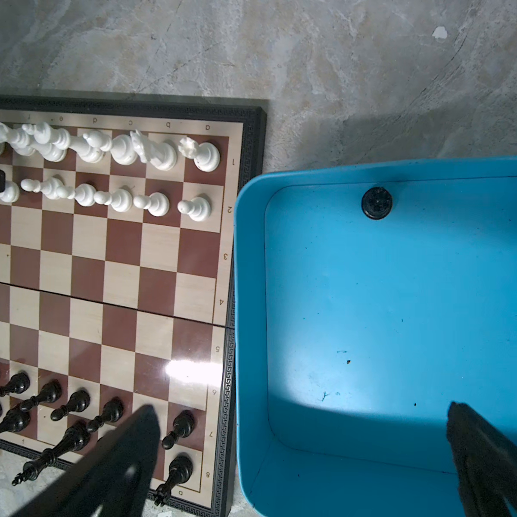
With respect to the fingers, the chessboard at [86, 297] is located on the left.
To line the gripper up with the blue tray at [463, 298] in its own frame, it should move 4.2 in right and 0.8 in down.
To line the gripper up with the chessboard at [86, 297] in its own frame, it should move 6.6 in left and 1.8 in down.
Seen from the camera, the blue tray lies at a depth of 7.4 in.
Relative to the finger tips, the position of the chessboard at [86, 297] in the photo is higher.
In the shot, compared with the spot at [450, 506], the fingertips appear higher.
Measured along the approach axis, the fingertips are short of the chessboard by 5.2 in.
